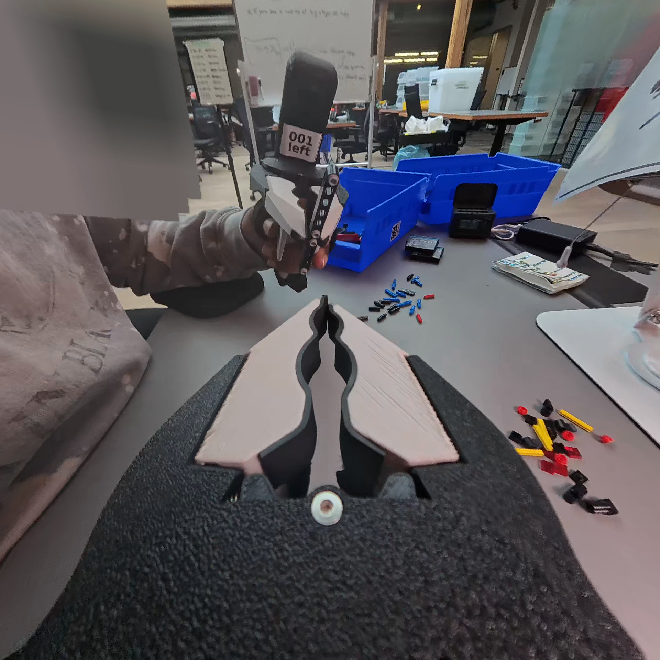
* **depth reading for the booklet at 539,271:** 42.4 cm
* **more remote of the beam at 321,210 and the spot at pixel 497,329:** The spot at pixel 497,329
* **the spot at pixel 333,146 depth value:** 383.5 cm
